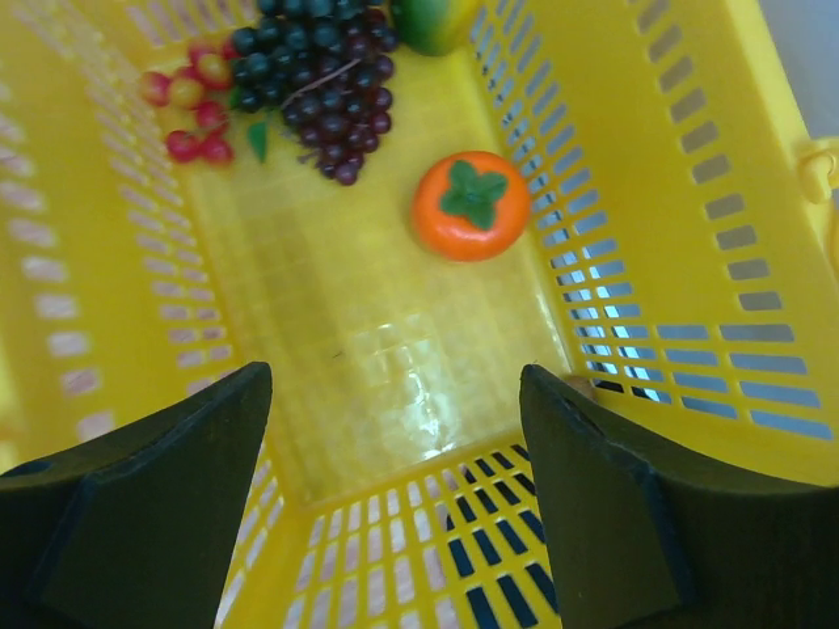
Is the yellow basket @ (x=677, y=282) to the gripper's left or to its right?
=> right
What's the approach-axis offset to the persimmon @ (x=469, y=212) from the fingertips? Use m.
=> 0.201
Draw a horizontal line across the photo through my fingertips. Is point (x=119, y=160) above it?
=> yes
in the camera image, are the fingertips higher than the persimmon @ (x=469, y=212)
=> no
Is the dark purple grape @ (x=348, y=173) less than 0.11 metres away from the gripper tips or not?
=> no
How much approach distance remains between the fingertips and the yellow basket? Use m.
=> 0.113
